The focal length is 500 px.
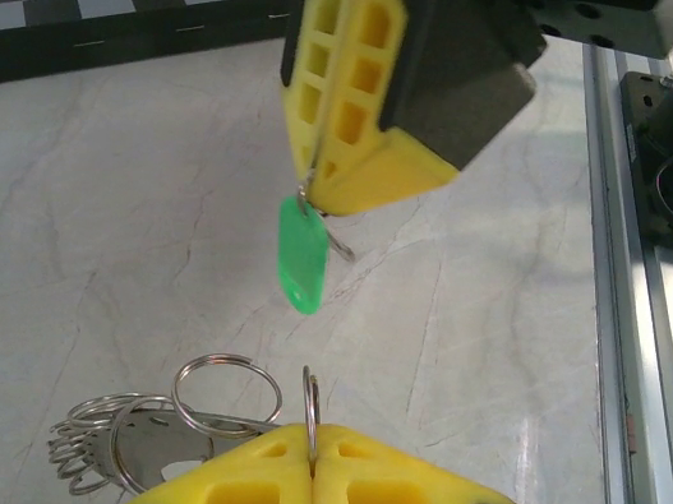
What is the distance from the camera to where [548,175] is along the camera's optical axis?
36.6 cm

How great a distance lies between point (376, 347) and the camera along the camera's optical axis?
265 mm

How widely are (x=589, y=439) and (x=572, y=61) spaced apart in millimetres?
361

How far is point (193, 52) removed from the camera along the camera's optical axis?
42.4 centimetres

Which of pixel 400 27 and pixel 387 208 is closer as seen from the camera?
pixel 400 27

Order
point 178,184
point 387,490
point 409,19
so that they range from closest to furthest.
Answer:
point 387,490 < point 409,19 < point 178,184

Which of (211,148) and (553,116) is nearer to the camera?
(211,148)

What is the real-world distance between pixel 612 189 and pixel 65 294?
36.2cm

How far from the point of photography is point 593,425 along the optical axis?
0.249 meters

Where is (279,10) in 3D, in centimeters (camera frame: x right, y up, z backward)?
(-4.9, 20.6, -42.9)

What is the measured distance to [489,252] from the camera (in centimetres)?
31.5

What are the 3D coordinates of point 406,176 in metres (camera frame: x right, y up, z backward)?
(0.019, 0.020, -0.135)

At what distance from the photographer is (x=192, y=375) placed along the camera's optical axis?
0.800 ft

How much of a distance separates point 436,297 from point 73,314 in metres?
0.199

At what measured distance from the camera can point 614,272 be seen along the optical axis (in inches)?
12.42

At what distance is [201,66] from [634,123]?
13.58 inches

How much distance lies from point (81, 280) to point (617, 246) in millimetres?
327

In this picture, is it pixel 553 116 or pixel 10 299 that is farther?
pixel 553 116

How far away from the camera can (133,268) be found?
28.1 centimetres

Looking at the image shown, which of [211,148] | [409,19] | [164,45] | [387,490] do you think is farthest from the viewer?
[164,45]

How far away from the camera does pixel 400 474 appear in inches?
2.82

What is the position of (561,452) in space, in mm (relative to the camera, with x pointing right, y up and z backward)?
(106, -95, -239)

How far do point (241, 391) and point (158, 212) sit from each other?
5.19 inches
